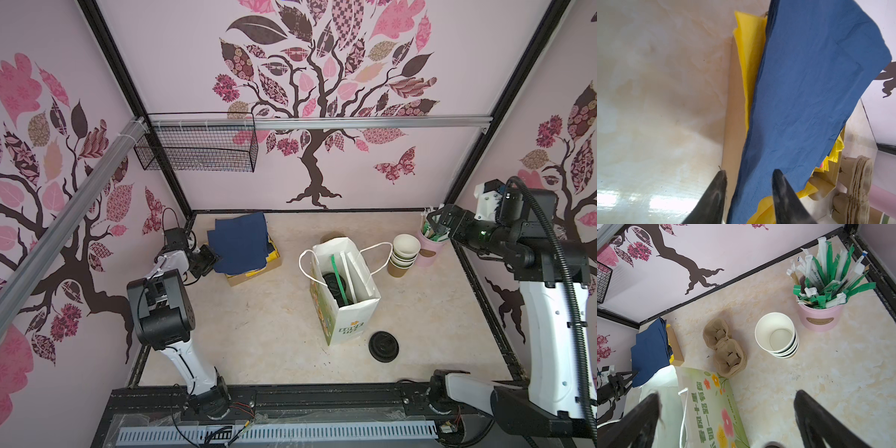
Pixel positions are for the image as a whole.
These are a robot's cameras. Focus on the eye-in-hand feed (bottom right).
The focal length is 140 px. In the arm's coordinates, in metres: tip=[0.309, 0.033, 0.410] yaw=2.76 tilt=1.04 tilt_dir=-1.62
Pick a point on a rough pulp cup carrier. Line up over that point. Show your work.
Rough pulp cup carrier: pixel (725, 346)
Where the gripper would land: (793, 397)
Gap right in the image ≈ -0.184 m
Gap up in the image ≈ 0.152 m
Image right, in the arm's axes = (cos(yaw), sin(yaw)) = (cos(2.76), sin(2.76)) = (-0.928, 0.372)
Image up, in the arm's axes = (-sin(yaw), cos(yaw)) = (-0.372, -0.928)
Move = gap right × image right + gap up × image up = -0.184 × (-0.928, 0.372) + 0.152 × (-0.372, -0.928) = (0.114, -0.210) m
Target = tip + move = (0.309, 0.033) + (0.114, -0.210) = (0.423, -0.177) m
Length of the move = √(0.114² + (-0.210)²) = 0.239 m
Lined up already (within 0.02 m)? 0.239 ≥ 0.02, so no
